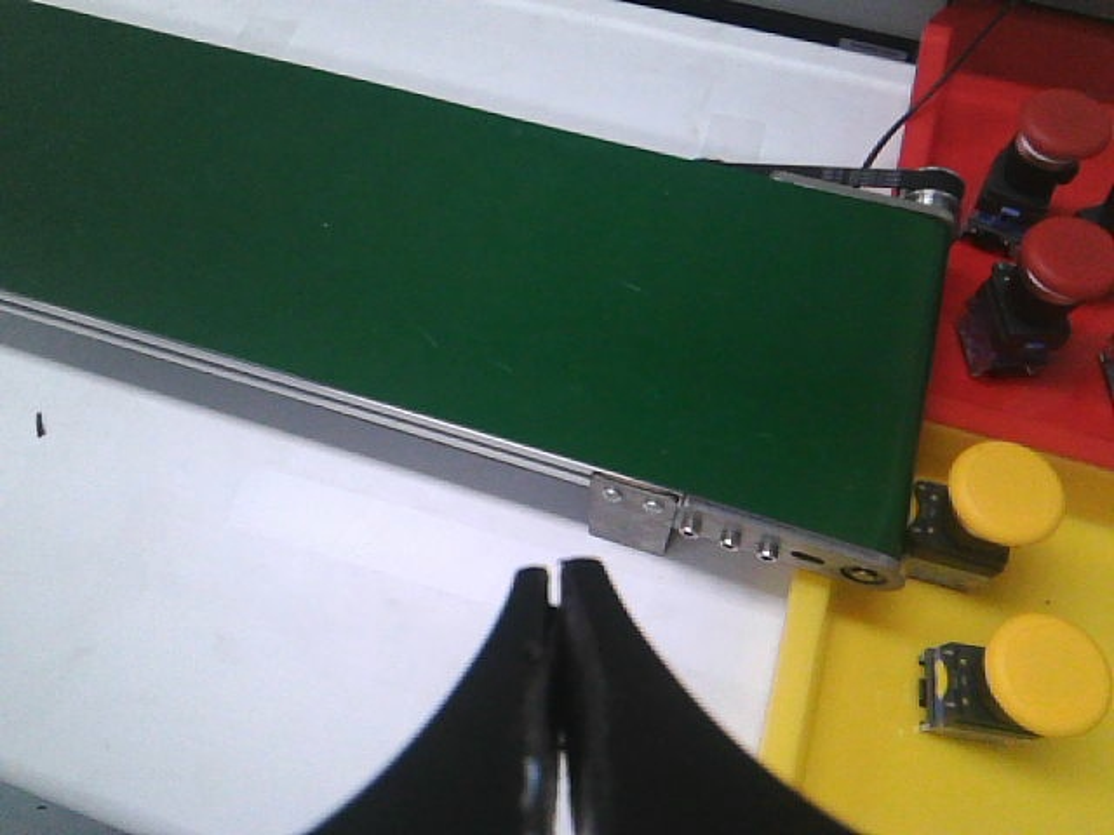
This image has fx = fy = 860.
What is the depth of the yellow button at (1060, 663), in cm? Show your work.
True span: about 3.7 cm
Endpoints: (1009, 714), (1089, 635)
Span in pixels = sqrt((1089 - 1009)^2 + (714 - 635)^2) = 112 px
Distance = focal length * true span / span in pixels = 860 * 3.7 / 112 = 28.4 cm
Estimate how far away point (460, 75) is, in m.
0.491
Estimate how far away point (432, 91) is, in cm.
48.6
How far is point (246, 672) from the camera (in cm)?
35.0
